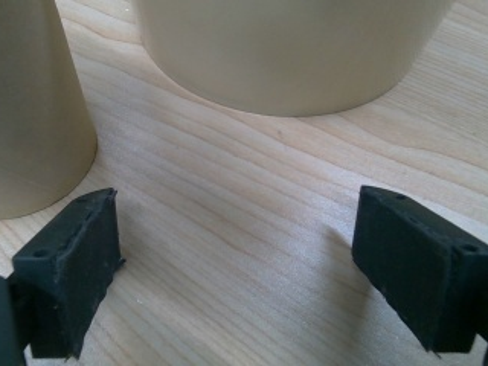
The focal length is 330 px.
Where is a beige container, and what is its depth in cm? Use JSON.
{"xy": [281, 57], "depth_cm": 10.8}
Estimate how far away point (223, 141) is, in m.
0.125
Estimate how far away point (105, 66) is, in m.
0.146
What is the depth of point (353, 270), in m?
0.101
